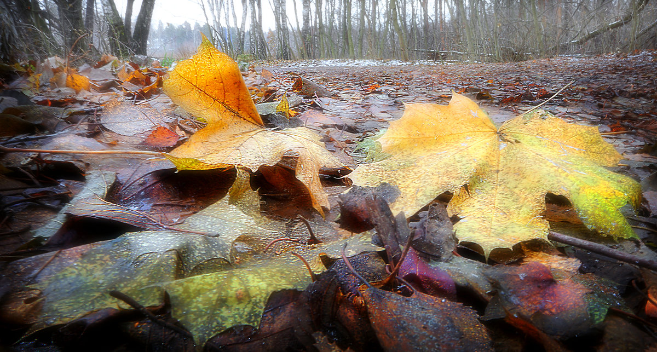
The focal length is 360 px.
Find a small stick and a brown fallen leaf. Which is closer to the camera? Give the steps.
Small stick: pixel (147, 312), depth ≈ 11.9 cm
Brown fallen leaf: pixel (237, 125), depth ≈ 22.3 cm
Compare the depths: 11.9 < 22.3
Closer: small stick
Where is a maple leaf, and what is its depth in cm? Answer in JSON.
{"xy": [500, 171], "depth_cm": 19.2}
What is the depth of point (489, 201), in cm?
17.7
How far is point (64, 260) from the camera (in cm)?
13.6
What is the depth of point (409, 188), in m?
0.181
